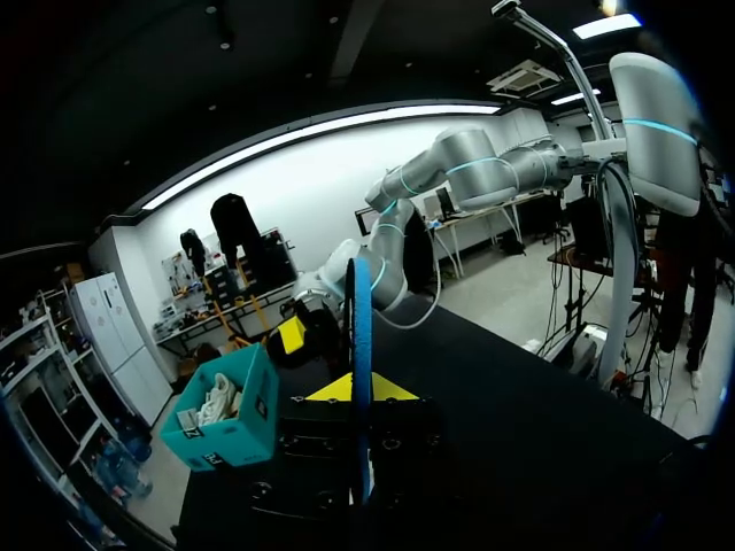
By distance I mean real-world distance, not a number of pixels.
Any idea how far the spot at pixel (355,85) is from the spot at pixel (186,281)? Reply in plain English.

About 359.4 cm, straight-line.

The spot at pixel (186,281) — depth? Reply in plain English.

Depth: 280.4 cm.

How far from the spot at pixel (258,343) is the spot at pixel (381,346)? Reply in plain English.

I'd say 42.7 cm.

How far apart, point to point, are the spot at pixel (234,439) and the spot at pixel (498,392)? Reply in plain English.

Looks like 59.9 cm.

How far away from the viewer does the spot at pixel (355,85) sit? Reply in plain English.

The spot at pixel (355,85) sits about 246.2 cm away.

Estimate depth: the spot at pixel (498,392). Reply in plain English.

Estimated at 43.7 cm.

